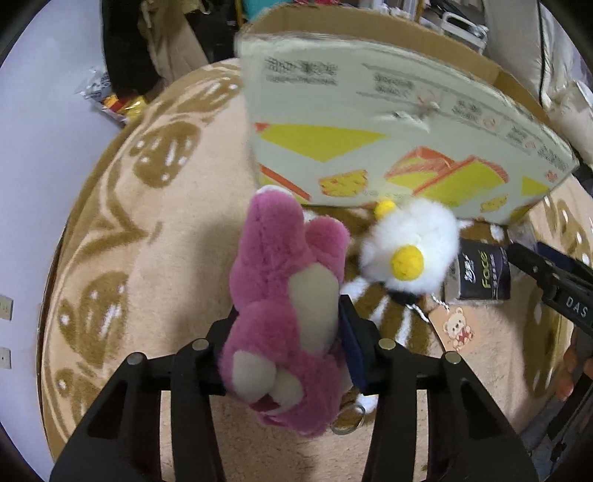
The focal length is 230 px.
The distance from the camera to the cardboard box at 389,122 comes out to 83 millimeters.
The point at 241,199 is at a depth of 164 millimeters.
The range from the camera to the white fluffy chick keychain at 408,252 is 93 millimeters.
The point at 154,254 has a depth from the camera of 153 millimeters.
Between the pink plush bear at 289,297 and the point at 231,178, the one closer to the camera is the pink plush bear at 289,297.
